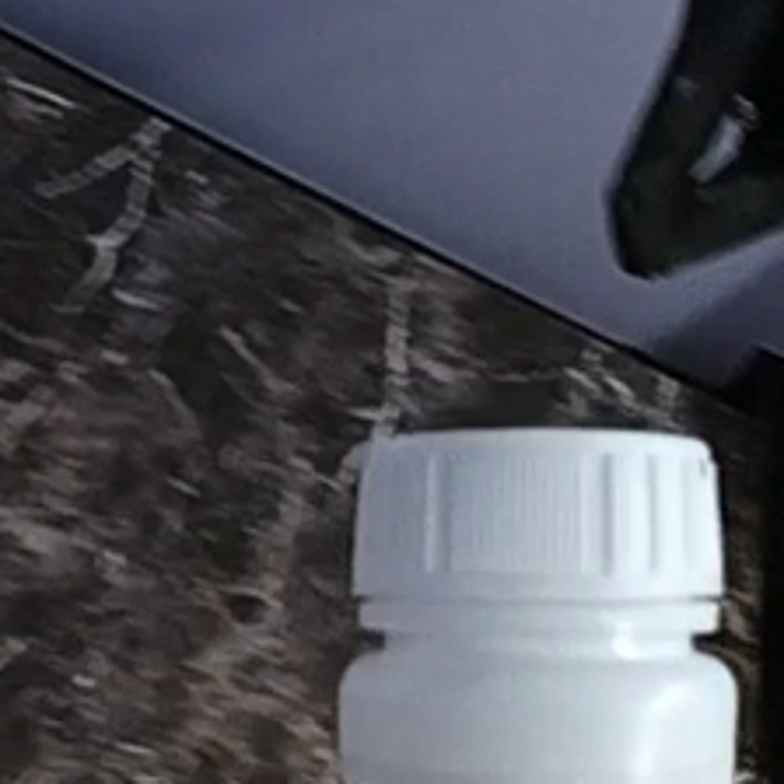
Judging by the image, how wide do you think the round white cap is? 1.2 cm.
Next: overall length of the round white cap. 2.8 cm.
